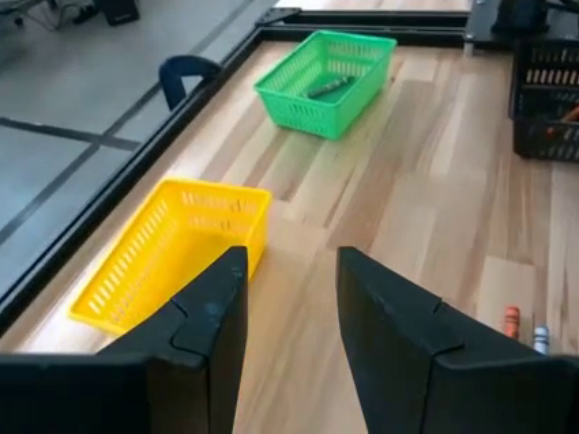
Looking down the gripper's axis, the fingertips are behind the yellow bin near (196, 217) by 0.290 m.
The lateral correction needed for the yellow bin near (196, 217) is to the left.
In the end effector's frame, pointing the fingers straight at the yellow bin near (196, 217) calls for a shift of 0.068 m to the left and 0.110 m down.
